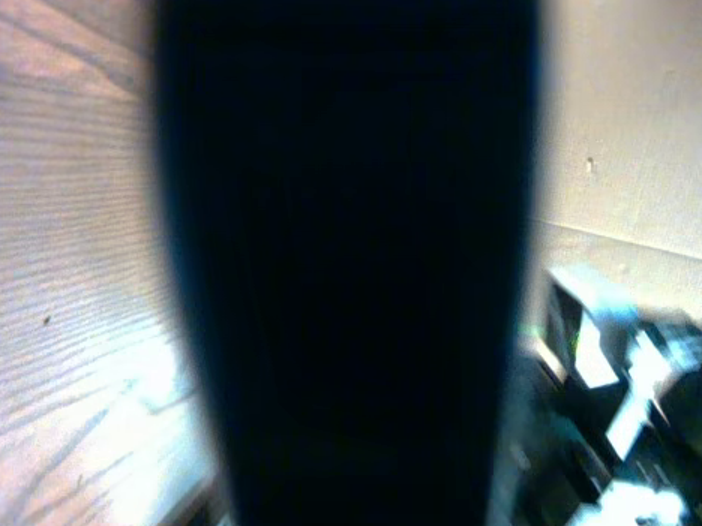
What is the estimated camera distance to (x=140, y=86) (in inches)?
11.10

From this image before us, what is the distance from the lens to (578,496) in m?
0.229

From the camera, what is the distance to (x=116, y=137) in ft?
0.903

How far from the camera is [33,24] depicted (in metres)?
0.215

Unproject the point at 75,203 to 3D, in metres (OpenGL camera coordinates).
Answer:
(-0.138, 0.030, -0.260)

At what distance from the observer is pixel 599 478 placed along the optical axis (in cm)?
23.1

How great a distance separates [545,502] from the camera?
0.231 metres

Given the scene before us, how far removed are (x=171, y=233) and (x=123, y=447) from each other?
15.5cm

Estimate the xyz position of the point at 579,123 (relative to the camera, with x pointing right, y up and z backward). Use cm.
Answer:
(38.4, 23.5, -78.2)

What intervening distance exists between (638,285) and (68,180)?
0.848 metres

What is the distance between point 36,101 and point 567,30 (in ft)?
2.568

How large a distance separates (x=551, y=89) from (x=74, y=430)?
0.793 meters

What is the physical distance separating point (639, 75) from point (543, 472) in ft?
2.449

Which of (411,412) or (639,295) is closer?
(411,412)

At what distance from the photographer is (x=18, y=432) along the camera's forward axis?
10.33 inches

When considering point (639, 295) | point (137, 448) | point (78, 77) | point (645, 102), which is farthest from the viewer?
point (639, 295)

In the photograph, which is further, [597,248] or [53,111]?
[597,248]

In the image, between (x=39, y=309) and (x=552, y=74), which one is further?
(x=552, y=74)

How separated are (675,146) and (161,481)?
33.36 inches

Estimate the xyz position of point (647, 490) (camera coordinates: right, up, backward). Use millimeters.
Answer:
(158, -122, -243)

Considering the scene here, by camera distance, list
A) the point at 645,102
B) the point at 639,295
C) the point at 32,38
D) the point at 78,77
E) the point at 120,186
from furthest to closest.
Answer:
the point at 639,295
the point at 645,102
the point at 120,186
the point at 78,77
the point at 32,38

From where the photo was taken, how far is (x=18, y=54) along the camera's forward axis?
21.3 cm

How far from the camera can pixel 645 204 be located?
77.6cm
